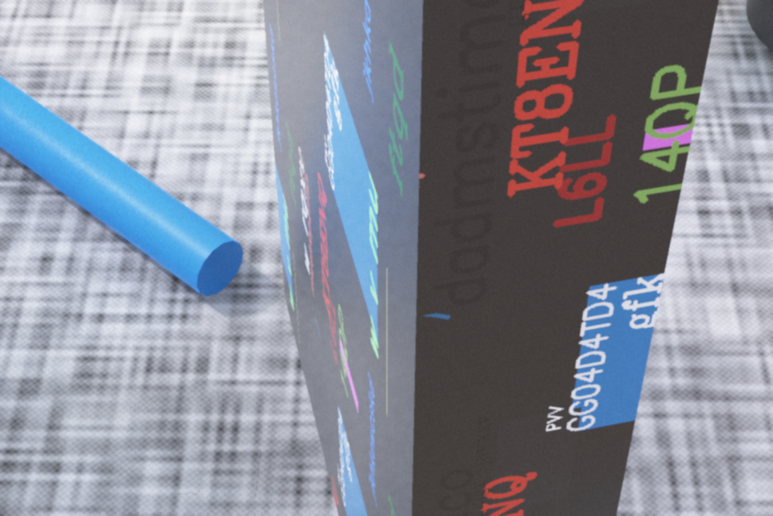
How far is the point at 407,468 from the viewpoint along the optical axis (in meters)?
0.34

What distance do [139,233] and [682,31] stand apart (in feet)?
1.21

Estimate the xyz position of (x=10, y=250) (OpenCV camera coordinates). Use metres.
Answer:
(-0.153, -0.003, 0.615)

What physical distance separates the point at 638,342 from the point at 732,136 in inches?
14.18

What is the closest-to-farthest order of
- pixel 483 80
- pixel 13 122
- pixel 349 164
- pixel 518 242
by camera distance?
pixel 483 80, pixel 518 242, pixel 349 164, pixel 13 122

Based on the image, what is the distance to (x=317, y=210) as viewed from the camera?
0.44 meters

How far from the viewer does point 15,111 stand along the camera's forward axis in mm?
635

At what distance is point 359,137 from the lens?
33.4 centimetres

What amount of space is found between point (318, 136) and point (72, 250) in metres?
0.24

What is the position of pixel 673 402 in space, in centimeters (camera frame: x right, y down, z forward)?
(10.7, 5.4, 56.2)

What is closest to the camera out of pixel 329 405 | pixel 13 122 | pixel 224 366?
pixel 329 405

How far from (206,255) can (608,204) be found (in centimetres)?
31.2

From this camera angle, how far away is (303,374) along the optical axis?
0.57 m

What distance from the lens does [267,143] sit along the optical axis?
65.8cm

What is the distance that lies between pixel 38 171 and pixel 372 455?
28.0 cm

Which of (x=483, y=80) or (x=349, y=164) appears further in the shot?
(x=349, y=164)

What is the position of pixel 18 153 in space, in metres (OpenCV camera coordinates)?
(-0.154, -0.044, 0.633)

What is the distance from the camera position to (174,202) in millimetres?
600

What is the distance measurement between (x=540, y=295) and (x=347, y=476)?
18.8 cm

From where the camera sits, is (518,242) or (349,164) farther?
(349,164)

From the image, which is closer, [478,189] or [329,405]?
[478,189]

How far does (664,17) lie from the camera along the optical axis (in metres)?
0.26

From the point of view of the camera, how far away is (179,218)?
59.2cm
